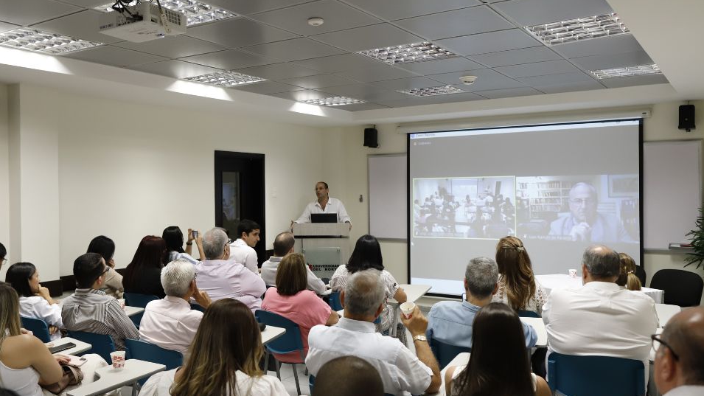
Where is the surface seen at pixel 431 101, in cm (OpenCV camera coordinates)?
(108, -132, 815)

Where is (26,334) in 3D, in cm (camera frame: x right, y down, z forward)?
(-143, 60, 251)

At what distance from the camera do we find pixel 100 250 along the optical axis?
199 inches

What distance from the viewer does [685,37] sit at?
429 centimetres

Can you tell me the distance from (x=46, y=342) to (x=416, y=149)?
6667mm

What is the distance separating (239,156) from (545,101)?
13.5ft

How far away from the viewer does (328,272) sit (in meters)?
8.63

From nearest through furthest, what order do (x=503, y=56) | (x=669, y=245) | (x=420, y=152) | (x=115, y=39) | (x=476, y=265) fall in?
(x=476, y=265) → (x=115, y=39) → (x=503, y=56) → (x=669, y=245) → (x=420, y=152)

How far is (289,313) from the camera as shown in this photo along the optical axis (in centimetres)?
420

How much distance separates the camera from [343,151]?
994cm

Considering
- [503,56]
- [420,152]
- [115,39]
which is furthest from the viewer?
[420,152]

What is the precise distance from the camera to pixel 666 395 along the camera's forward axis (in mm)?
1545

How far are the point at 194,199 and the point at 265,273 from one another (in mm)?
2250

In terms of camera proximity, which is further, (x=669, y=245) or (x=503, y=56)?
(x=669, y=245)

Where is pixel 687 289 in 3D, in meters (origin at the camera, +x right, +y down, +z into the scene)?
(3.33, 0.91, 6.21)

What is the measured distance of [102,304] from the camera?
3536 mm

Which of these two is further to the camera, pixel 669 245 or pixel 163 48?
pixel 669 245

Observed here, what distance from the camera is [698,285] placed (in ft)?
20.2

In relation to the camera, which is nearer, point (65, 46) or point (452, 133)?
point (65, 46)

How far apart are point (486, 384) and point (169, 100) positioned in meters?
5.46

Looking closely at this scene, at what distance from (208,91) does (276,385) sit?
16.4ft

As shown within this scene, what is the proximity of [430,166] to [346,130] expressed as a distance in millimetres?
1598

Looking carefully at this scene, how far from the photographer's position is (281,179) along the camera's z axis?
9.01 meters
